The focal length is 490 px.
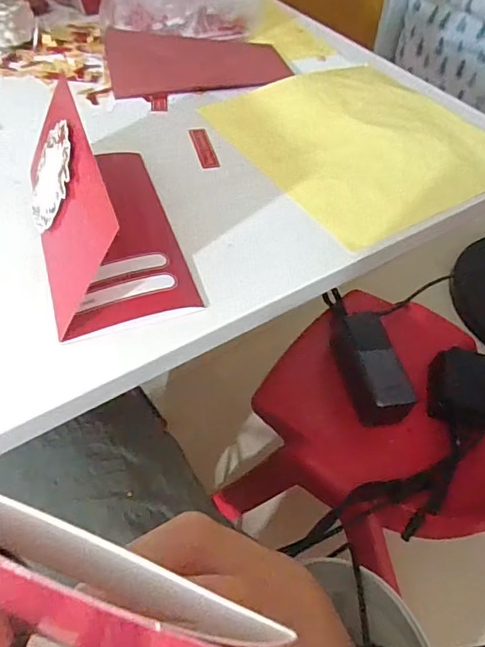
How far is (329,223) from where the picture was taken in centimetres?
35.8

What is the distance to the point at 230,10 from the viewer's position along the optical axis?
1.722ft

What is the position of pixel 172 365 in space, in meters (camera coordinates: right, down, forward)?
(-0.041, 0.025, 0.286)

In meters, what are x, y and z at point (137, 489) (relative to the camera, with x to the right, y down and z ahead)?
(-0.069, 0.108, 0.317)

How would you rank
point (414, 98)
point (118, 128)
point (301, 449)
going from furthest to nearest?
point (301, 449)
point (414, 98)
point (118, 128)

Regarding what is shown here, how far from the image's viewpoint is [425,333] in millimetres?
642

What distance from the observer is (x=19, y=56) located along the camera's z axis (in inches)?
19.35

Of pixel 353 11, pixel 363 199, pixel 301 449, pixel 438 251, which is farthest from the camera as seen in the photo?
pixel 353 11

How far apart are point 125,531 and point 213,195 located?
0.24 m

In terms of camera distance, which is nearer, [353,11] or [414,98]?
[414,98]

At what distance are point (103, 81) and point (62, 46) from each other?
80 millimetres

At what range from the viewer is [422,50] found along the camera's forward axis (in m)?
1.22

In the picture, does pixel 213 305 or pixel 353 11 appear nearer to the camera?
pixel 213 305

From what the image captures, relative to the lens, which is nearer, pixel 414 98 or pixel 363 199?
pixel 363 199

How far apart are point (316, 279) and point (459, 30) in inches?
44.77

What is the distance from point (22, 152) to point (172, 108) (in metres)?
0.14

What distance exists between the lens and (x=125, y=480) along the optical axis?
31.7 centimetres

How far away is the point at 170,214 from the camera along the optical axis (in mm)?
351

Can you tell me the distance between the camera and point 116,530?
29.9 centimetres

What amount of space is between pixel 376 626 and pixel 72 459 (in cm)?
29.0

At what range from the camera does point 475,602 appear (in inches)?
26.18

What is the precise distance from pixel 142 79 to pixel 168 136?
0.10m

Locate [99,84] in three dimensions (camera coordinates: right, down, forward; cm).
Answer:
(-13.6, -22.7, 46.2)
